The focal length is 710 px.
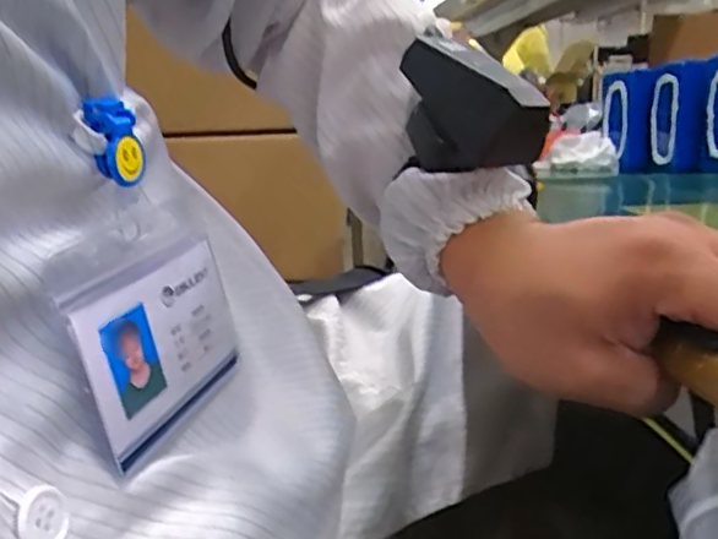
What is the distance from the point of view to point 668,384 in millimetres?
265

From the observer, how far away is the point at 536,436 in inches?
20.00

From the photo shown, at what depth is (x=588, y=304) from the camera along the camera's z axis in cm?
24.9

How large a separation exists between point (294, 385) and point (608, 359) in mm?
158

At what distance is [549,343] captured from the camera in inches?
10.34

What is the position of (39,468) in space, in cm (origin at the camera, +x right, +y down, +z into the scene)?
(-10.1, 6.3, 22.5)

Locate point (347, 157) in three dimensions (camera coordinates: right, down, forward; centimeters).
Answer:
(-0.6, -5.5, 35.3)

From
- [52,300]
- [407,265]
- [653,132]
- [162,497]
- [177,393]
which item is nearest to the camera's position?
[52,300]

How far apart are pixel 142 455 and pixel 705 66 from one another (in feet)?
2.936

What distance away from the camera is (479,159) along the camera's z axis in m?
0.284

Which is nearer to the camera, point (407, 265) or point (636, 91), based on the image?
point (407, 265)

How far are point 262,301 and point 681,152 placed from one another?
0.846 m

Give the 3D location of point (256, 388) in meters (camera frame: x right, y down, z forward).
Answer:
(-0.050, 0.058, 0.347)

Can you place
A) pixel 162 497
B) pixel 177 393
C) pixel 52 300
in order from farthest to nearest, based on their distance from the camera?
pixel 177 393, pixel 162 497, pixel 52 300

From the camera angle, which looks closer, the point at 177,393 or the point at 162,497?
the point at 162,497

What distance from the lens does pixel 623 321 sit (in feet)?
0.817

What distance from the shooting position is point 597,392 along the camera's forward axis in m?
0.265

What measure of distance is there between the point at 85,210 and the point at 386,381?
255 mm

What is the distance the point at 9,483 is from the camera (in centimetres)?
21.5

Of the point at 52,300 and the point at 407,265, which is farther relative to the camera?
the point at 407,265

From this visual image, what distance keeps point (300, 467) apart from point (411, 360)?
16.7 cm

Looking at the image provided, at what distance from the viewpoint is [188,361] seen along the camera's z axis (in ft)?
0.934

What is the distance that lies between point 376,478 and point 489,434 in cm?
17.9
